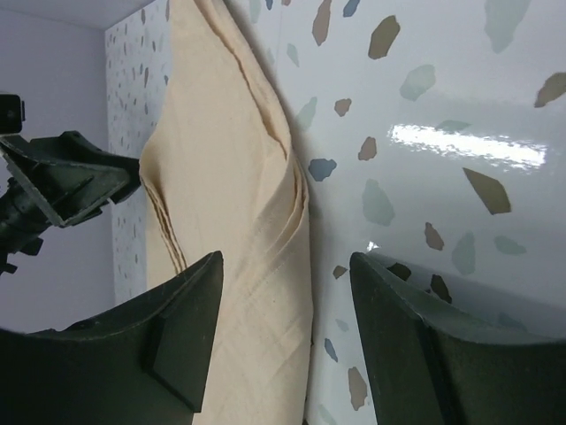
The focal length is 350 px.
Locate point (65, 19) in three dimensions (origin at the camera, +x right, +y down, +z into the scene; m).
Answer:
(-0.378, -0.335, 0.580)

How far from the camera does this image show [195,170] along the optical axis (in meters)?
0.280

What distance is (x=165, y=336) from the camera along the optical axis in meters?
0.080

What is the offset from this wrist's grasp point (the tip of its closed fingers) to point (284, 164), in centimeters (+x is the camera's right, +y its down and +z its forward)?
(-0.2, -4.5, 2.7)

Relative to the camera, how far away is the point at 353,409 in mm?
163

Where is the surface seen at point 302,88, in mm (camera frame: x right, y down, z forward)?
(6, -64, 172)

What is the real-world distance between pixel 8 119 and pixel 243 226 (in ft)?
1.074

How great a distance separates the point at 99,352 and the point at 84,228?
787mm

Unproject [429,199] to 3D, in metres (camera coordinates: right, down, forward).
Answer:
(0.049, -0.006, 0.121)

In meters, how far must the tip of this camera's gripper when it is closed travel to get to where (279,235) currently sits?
0.029

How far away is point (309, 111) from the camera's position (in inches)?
6.68

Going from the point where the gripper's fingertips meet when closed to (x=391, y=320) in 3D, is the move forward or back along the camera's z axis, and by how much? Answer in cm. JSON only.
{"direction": "back", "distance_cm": 5.7}

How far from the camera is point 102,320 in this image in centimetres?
7.7

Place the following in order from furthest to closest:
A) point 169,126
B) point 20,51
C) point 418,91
point 20,51
point 169,126
point 418,91

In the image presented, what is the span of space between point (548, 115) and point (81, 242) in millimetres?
824

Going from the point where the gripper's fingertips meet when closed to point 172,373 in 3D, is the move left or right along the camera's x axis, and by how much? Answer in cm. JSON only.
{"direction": "left", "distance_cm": 2.8}

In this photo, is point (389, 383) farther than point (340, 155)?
No

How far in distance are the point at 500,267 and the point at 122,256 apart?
2.138 ft

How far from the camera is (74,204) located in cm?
34.9

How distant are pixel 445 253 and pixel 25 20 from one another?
2.479 ft

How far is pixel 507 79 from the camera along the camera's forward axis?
9.8 centimetres

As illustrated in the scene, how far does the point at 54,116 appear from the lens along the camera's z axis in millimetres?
636

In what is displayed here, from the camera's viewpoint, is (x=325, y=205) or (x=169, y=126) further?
(x=169, y=126)

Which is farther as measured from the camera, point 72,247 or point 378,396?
point 72,247

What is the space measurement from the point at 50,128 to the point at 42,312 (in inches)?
15.38

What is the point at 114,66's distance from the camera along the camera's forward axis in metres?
0.554

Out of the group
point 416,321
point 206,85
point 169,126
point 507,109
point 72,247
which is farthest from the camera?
point 72,247
